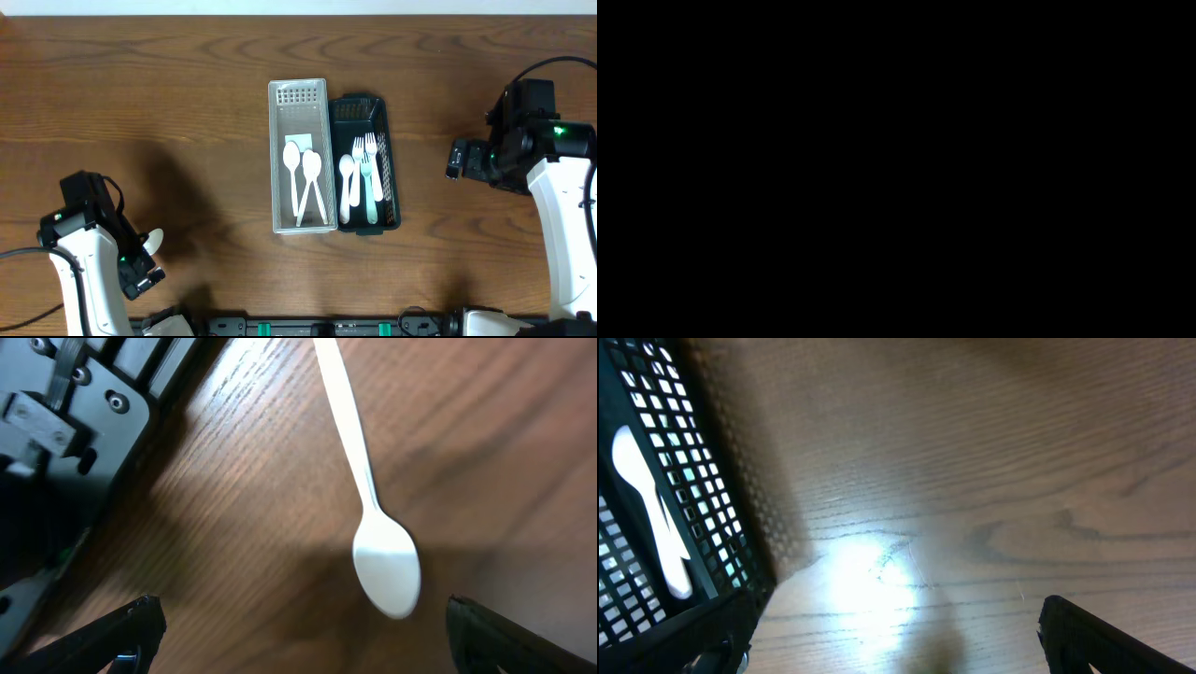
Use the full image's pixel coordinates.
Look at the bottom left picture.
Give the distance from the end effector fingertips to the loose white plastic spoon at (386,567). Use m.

0.12 meters

